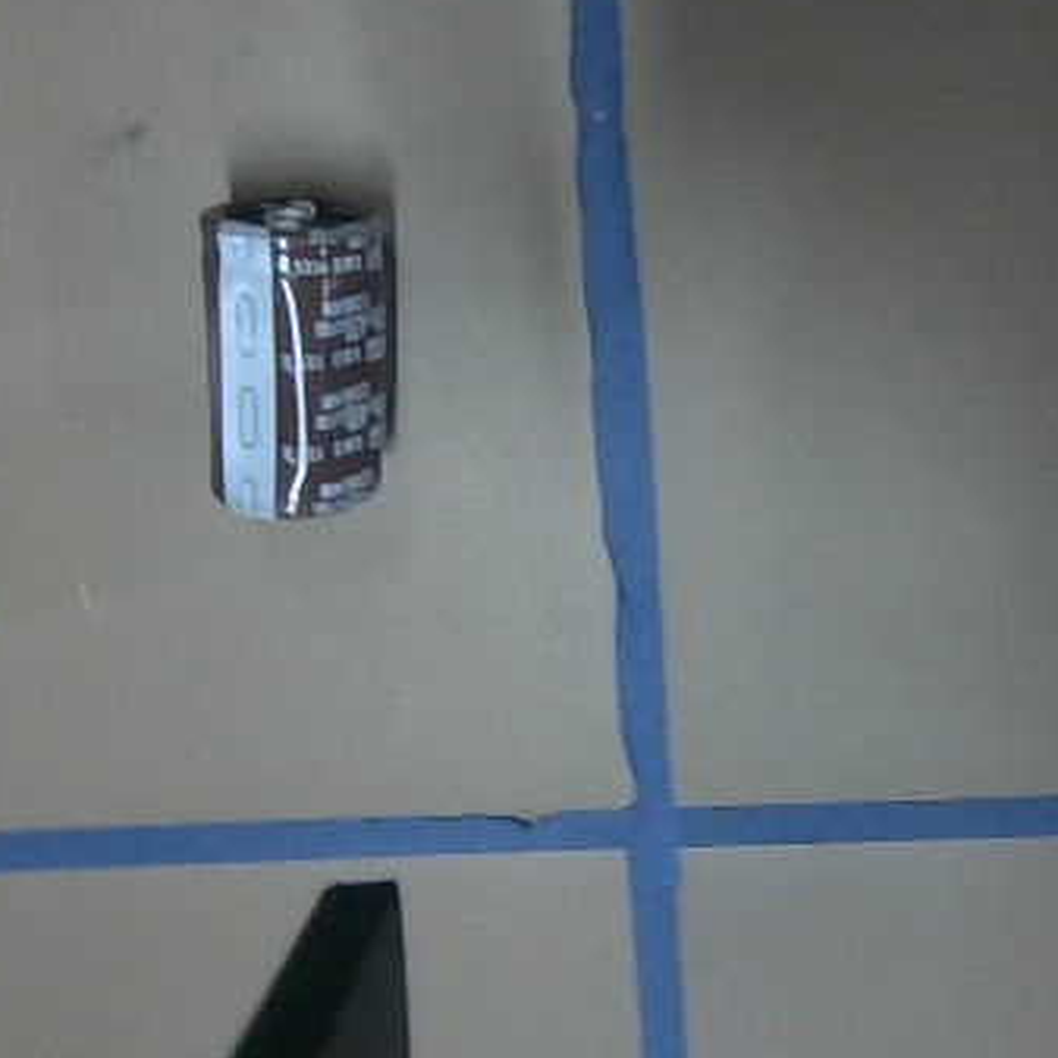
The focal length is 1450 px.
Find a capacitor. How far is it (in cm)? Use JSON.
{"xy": [296, 271], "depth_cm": 23.9}
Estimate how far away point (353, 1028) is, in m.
0.126
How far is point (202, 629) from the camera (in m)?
0.291
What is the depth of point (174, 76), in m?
0.259
